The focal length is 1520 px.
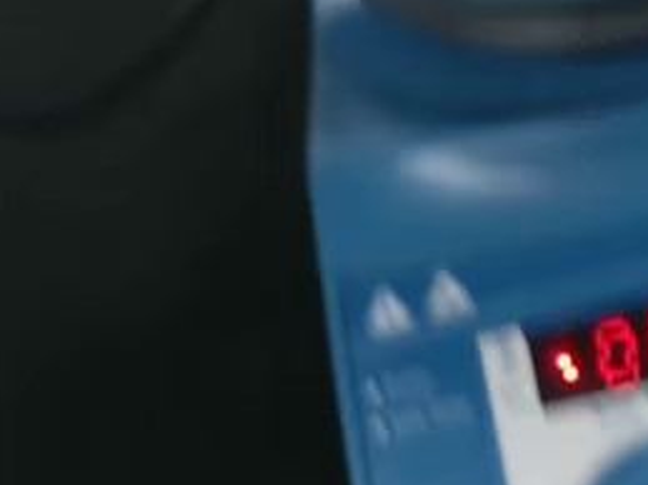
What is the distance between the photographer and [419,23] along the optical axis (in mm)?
318

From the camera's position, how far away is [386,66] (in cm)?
32.6

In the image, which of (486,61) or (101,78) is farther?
(101,78)

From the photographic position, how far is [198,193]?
40.4 centimetres

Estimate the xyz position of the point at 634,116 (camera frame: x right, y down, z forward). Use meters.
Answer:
(0.061, -0.025, 0.296)

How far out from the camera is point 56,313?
15.73 inches

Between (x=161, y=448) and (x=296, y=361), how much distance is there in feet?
0.122

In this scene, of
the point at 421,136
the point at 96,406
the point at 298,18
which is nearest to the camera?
the point at 421,136

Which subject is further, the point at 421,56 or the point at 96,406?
the point at 96,406

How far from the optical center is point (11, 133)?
446 mm

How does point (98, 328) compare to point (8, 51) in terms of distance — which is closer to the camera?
point (98, 328)

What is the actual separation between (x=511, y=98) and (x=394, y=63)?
0.030 meters

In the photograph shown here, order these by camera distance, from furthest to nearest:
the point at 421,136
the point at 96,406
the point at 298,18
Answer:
the point at 298,18
the point at 96,406
the point at 421,136

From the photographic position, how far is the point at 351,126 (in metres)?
0.320

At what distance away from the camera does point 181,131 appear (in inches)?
16.53

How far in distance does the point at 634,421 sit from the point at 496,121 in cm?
6.7

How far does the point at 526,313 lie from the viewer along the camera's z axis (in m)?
0.292

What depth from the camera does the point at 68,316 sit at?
15.65 inches

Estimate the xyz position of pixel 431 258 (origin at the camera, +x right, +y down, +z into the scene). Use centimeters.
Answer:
(2.1, 0.3, 30.3)

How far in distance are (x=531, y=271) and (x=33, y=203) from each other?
17.9 centimetres

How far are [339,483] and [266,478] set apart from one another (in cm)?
1.8

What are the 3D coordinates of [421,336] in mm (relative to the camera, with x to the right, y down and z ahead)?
(19, 18, 299)
